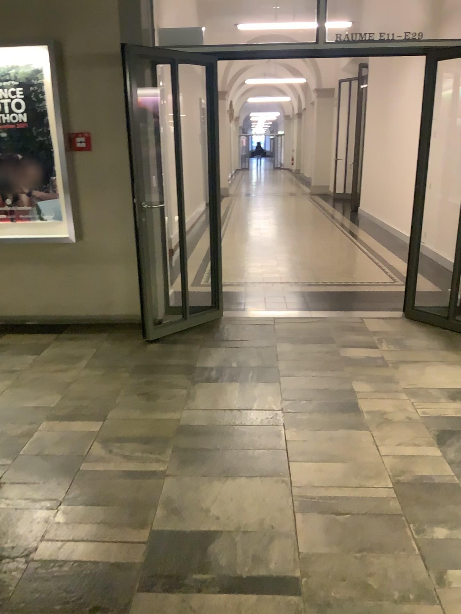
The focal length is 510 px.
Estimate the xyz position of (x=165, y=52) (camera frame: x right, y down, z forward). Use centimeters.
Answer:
(-50, -193, 399)

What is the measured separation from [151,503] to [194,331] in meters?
2.08

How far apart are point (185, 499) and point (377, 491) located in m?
0.84

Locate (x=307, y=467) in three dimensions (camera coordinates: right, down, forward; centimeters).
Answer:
(37, 79, 242)

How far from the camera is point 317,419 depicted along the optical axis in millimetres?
2840

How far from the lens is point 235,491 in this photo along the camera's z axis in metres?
2.27

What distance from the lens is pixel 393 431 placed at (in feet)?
8.85

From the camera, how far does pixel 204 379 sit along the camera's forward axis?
11.0 feet

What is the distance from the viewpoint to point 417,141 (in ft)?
13.2

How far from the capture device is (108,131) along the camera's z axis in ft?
13.1

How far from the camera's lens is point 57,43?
383cm

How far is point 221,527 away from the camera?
6.74ft

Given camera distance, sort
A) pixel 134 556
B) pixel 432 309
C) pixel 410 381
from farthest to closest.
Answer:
pixel 432 309, pixel 410 381, pixel 134 556

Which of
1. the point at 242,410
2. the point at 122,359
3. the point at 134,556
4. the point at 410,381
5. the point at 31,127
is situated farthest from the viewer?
the point at 31,127

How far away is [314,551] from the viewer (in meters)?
1.92

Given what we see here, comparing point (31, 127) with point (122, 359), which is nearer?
point (122, 359)

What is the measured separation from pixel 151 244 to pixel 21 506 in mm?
2519

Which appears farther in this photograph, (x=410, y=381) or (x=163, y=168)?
(x=163, y=168)

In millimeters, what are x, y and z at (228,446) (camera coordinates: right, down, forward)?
(-7, 745, 2609)

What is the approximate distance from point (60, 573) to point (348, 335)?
2.78 metres

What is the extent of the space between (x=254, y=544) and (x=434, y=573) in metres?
0.65

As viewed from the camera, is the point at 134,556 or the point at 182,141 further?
the point at 182,141

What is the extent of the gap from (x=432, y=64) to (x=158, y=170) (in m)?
2.37
